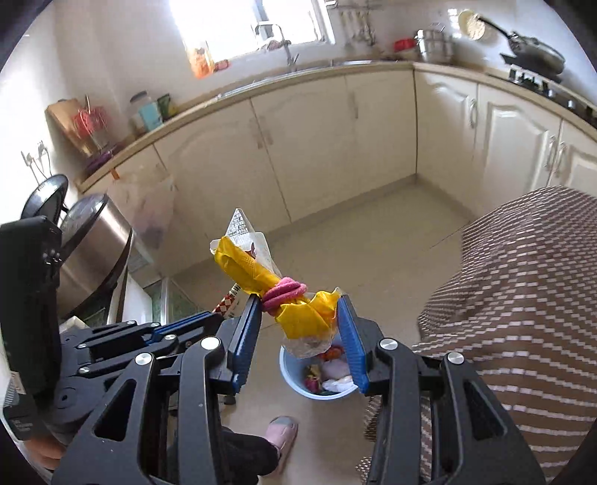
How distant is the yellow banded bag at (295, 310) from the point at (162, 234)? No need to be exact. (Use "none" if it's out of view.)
96 centimeters
